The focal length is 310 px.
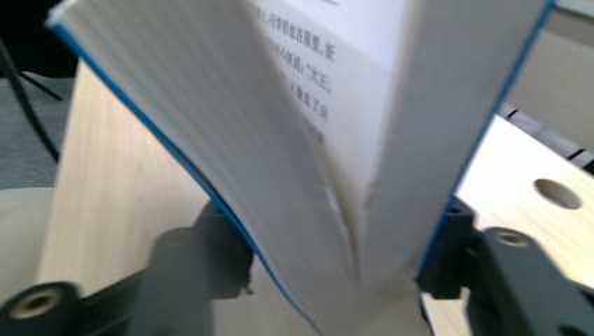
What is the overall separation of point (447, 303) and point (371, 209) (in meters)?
0.226

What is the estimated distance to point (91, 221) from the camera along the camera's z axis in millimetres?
256

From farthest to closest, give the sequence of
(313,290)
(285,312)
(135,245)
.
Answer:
1. (135,245)
2. (285,312)
3. (313,290)

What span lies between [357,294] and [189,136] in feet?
0.208

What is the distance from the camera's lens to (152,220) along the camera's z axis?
0.872 ft

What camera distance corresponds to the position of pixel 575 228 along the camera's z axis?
319 millimetres

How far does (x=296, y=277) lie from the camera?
0.099 metres

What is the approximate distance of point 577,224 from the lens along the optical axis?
32.4 cm

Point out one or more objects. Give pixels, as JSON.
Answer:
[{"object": "partly open book", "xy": [336, 140]}]

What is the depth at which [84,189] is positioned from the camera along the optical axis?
0.281 m

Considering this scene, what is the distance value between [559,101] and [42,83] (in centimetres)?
243.5

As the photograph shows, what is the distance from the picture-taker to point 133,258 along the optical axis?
238 millimetres

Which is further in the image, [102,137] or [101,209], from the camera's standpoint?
[102,137]

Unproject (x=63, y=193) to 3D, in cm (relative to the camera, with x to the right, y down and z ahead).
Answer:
(-21.1, 2.3, 27.4)

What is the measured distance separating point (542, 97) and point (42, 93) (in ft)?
7.785

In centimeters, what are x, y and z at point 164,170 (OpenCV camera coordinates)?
(-13.5, 0.1, 31.2)

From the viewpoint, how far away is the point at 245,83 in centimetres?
6.6

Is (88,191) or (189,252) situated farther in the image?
(88,191)
